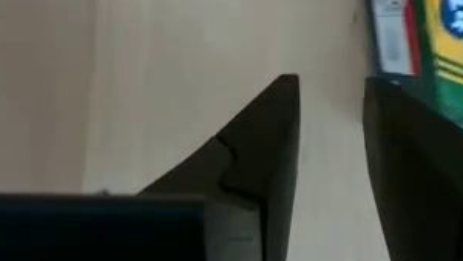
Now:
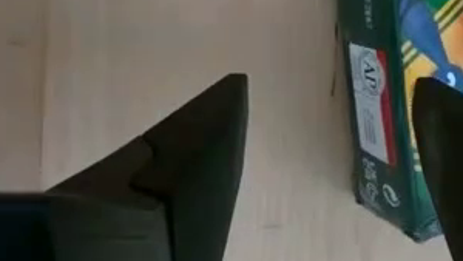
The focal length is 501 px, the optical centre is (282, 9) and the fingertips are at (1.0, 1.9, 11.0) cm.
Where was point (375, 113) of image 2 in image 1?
[398, 28]
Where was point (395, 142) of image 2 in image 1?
[420, 50]
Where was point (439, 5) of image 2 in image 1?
out of view
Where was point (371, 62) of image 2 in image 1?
out of view
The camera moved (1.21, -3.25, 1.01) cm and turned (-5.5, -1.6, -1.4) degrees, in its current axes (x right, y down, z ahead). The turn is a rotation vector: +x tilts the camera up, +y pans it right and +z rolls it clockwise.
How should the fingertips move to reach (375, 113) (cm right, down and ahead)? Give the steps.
In image 1: (398, 28)
Lens distortion: small
With the camera's turn undone = (398, 28) rotated by (5.5, 1.6, 1.4) degrees = (413, -17)
Disparity in y = -17 − 113 = -130 px
Pixels from centre = -17 − 9 = -26 px
Depth = (focal length × move down − pixels from centre × move ahead) / disparity = (501 × (-3.25) − (-26) × 1.01) / (-130) = (-1628.25 − (-26.26)) / (-130) = -1601.99 / (-130) = 12.3 cm
Right of the camera = (x − centre x) × depth / focal length = (375 − 282) × 12.3 / 501 = 2.3 cm
Down from the camera = (y − centre y) × depth / focal length = (113 − 9) × 12.3 / 501 = 2.6 cm
Offset = (right, down, depth) − fingertips = (2.3, 2.6, 12.3) − (1.0, 1.9, 11.0) = (1.3, 0.7, 1.3) cm
Would the fingertips close on that exact spot? maybe
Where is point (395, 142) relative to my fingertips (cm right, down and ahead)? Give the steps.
In image 1: (420, 50)
Lens distortion: small
With the camera's turn undone = (420, 50) rotated by (5.5, 1.6, 1.4) degrees = (434, 5)
Disparity in y = 5 − 142 = -137 px
Pixels from centre = 5 − 9 = -4 px
Depth = (focal length × move down − pixels from centre × move ahead) / disparity = (501 × (-3.25) − (-4) × 1.01) / (-137) = (-1628.25 − (-4.04)) / (-137) = -1624.21 / (-137) = 11.9 cm
Right of the camera = (x − centre x) × depth / focal length = (395 − 282) × 11.9 / 501 = 2.7 cm
Down from the camera = (y − centre y) × depth / focal length = (142 − 9) × 11.9 / 501 = 3.2 cm
Offset = (right, down, depth) − fingertips = (2.7, 3.2, 11.9) − (1.0, 1.9, 11.0) = (1.7, 1.3, 0.9) cm
Would the fingertips close on that exact spot? maybe
